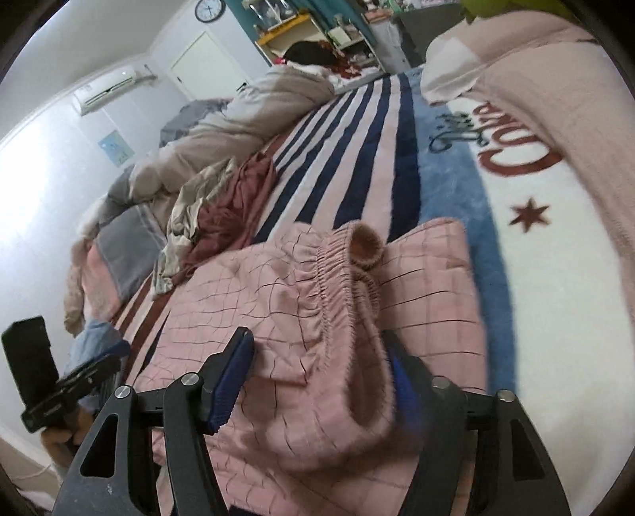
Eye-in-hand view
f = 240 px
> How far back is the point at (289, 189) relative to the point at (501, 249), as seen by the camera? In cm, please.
Roughly 26.3 cm.
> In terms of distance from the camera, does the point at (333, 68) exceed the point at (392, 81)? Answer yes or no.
Yes
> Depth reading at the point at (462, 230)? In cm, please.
The point at (462, 230) sits about 13.8 cm away.
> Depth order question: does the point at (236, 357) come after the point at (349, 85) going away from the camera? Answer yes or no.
No
